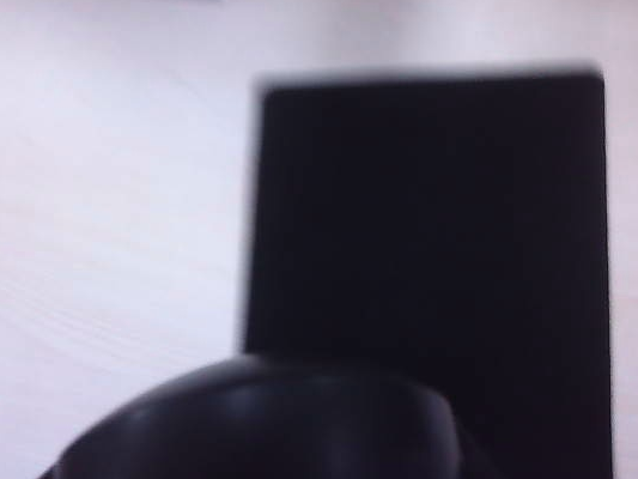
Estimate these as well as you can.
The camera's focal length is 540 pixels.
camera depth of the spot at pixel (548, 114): 27.2 centimetres.
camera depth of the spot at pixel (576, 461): 25.3 centimetres.
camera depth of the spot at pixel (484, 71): 28.2 centimetres.
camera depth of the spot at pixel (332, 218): 28.7 centimetres.
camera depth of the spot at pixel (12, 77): 33.9 centimetres.
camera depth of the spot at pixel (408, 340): 27.2 centimetres.
